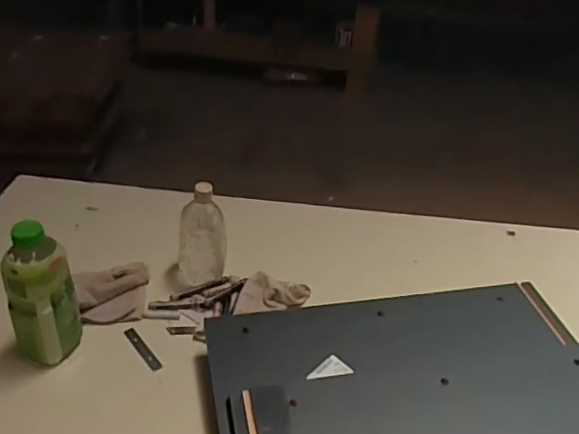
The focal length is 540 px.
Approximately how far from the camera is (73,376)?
0.802 m

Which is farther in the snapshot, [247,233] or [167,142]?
[167,142]

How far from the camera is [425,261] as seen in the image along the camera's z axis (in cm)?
119.1

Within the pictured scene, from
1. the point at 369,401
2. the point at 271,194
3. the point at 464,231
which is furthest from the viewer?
the point at 271,194

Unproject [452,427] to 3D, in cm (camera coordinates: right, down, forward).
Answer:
(21.3, 27.6, 71.1)

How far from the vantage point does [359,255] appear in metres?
1.242

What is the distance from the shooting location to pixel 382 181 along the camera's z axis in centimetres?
276.1

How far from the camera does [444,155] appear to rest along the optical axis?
108.50 inches

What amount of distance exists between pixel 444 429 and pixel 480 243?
598mm

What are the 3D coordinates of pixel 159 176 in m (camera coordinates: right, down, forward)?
(-0.619, -0.193, 2.584)

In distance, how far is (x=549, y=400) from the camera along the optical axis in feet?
2.477

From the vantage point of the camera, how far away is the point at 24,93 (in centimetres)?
232.7

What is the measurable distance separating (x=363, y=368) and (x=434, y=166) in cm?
214.2

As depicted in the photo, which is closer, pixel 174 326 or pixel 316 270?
pixel 174 326

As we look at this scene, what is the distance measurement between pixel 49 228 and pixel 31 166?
1497mm

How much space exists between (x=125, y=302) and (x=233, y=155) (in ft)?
6.222

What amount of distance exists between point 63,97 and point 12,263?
74.95 inches

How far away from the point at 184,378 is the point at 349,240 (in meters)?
0.556

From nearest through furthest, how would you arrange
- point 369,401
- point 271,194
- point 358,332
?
point 369,401 → point 358,332 → point 271,194

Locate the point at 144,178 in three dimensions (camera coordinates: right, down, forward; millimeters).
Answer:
(-691, -183, 2576)

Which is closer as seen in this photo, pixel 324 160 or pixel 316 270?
pixel 316 270

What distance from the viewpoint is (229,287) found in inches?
37.92

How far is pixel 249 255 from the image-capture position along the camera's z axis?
1.260 metres
